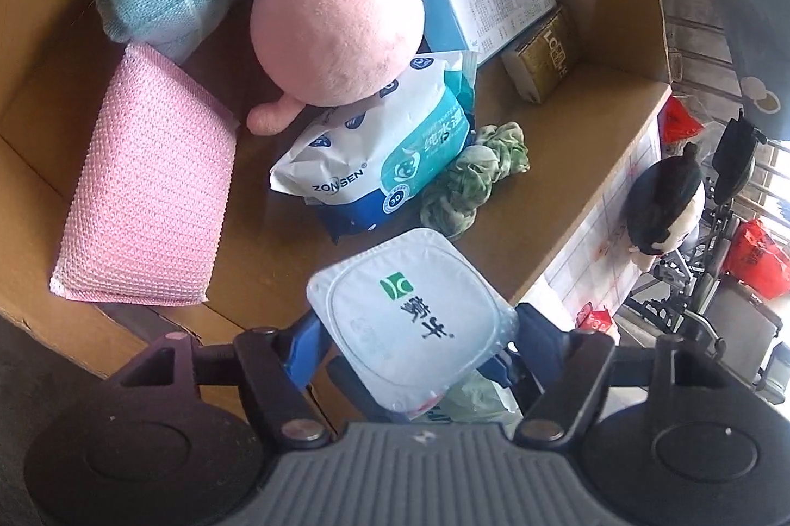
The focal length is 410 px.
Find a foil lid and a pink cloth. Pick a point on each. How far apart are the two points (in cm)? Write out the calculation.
Foil lid: pixel (414, 319), depth ≈ 12.3 cm
Pink cloth: pixel (148, 183), depth ≈ 13.6 cm
Offset in the image plane ≈ 11.6 cm
Depth offset = 13.6 - 12.3 = 1.3 cm
Distance = √(offset in the image plane² + depth offset²) = √(11.6² + 1.3²) = 11.7 cm
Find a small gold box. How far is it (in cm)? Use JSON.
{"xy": [539, 64], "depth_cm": 30.9}
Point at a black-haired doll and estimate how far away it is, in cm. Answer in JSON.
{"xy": [664, 205], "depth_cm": 49.0}
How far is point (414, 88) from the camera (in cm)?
21.5
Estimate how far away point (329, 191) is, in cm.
20.9
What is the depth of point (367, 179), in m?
0.215
